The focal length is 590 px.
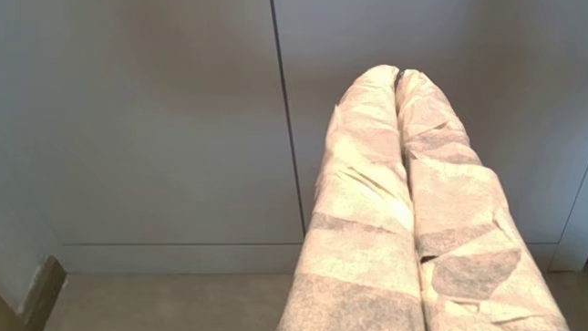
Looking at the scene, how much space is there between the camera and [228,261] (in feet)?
3.76

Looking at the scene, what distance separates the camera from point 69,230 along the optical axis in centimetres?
107.4

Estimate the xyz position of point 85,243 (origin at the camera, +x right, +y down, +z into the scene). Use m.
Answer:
(-0.370, 0.133, 1.106)

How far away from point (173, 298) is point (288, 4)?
66.7 cm

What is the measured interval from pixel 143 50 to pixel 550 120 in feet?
1.85

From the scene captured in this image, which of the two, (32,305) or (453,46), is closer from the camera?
(453,46)

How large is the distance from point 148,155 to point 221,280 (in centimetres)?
35.3

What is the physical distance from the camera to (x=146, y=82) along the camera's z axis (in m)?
0.81

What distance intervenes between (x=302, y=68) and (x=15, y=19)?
34.9 cm

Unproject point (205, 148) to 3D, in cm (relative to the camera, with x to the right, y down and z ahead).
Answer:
(-13.3, -2.9, 90.6)

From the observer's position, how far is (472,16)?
0.70m

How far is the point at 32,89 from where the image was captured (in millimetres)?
822

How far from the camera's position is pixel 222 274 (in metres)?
1.18

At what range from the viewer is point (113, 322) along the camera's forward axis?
1130mm

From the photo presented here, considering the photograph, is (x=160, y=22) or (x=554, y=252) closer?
(x=160, y=22)

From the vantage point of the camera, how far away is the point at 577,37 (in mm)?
718

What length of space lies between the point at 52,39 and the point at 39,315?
562 millimetres

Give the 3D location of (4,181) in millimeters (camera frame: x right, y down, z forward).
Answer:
(-451, 22, 972)

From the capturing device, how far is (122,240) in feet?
3.61

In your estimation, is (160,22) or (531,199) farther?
(531,199)

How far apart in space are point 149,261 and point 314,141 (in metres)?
0.46
